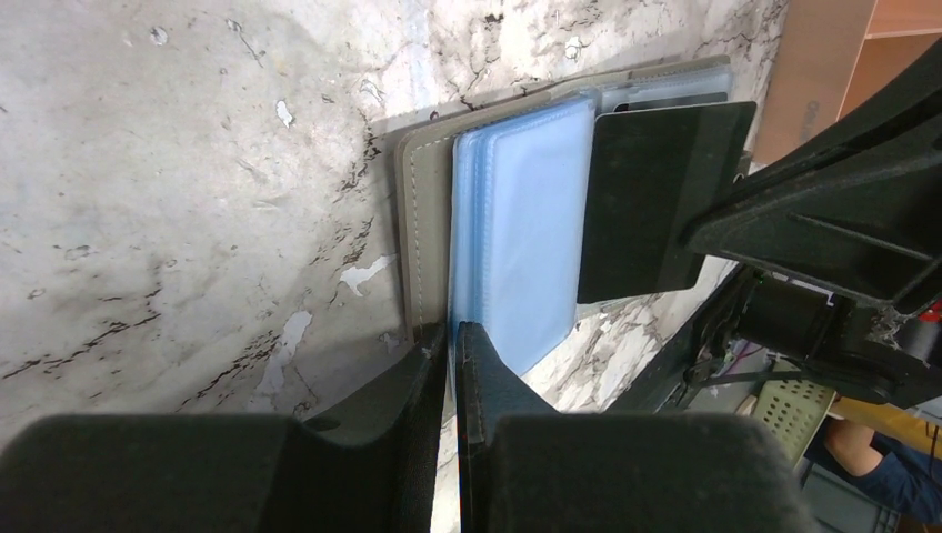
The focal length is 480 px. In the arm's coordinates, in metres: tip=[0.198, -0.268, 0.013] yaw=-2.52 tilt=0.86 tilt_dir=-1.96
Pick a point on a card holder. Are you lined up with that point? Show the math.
Card holder: pixel (521, 158)
Going straight down, the gripper lands at: (437, 324)
Gap right in the image ≈ 0.019 m
Gap up in the image ≈ 0.053 m
Image right, in the arm's axes = (cos(yaw), sin(yaw)) = (cos(-2.52), sin(-2.52)) = (-0.813, -0.582)
Image up, in the arm's axes = (-sin(yaw), cos(yaw)) = (0.582, -0.813)
Move = gap right · image right + gap up · image up = 0.019 · (-0.813, -0.582) + 0.053 · (0.582, -0.813) = (0.015, -0.054) m
Target = tip + move = (0.198, -0.268) + (0.015, -0.054) = (0.213, -0.322) m
Length of the move = √(0.015² + (-0.054)²) = 0.056 m
Lined up (within 0.02 m)? 0.056 ≥ 0.02, so no
